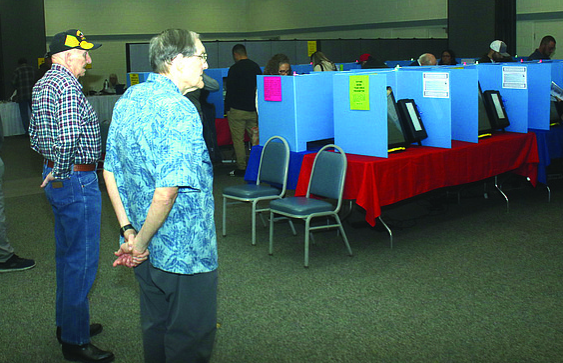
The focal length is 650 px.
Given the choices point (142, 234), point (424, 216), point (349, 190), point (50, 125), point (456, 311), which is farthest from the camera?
point (424, 216)

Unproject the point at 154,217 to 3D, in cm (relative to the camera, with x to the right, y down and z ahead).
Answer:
(-36, 10, 181)

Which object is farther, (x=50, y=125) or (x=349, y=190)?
(x=349, y=190)

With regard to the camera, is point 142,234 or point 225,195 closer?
point 142,234

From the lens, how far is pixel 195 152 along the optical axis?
1812 mm

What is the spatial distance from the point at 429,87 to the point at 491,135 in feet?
2.92

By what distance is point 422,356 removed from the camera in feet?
9.25

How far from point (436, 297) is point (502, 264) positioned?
0.76 metres

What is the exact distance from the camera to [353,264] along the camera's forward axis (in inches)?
164

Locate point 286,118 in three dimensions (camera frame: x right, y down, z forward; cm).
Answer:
(4, -46, 473)

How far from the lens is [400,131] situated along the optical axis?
15.4ft

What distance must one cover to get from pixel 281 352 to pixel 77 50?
5.14 ft

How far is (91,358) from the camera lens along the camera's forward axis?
278cm

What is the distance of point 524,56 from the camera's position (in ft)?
39.3

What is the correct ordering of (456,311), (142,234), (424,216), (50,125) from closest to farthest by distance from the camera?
(142,234) → (50,125) → (456,311) → (424,216)

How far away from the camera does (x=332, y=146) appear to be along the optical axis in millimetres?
4346

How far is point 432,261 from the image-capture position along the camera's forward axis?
417 centimetres

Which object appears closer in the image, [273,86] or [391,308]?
[391,308]

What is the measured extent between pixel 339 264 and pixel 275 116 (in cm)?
128

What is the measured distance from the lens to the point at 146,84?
1911 mm

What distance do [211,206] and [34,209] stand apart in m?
4.51

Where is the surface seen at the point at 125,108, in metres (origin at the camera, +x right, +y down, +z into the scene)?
(-0.46, -0.22, 1.92)

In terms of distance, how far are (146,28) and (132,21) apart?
394 mm
